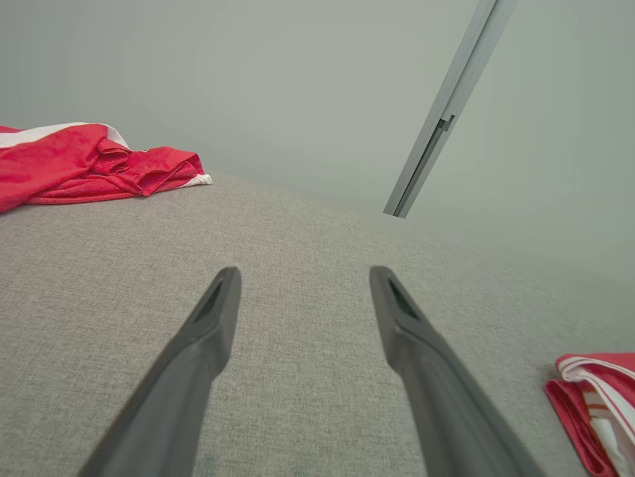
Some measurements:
Need to know how much deeper the spot at pixel column 448, row 217 is than the spot at pixel column 161, row 153. Reply in plain English. Around 46.1 centimeters, I think.
Do you think the spot at pixel column 465, row 277 or the spot at pixel column 385, row 441 is closer to the camera? Reply in plain English. The spot at pixel column 385, row 441, by the look of it.
At what distance from the camera does the spot at pixel column 378, row 366 appear? Reply in plain English. The camera is 22.5 centimeters from the spot at pixel column 378, row 366.
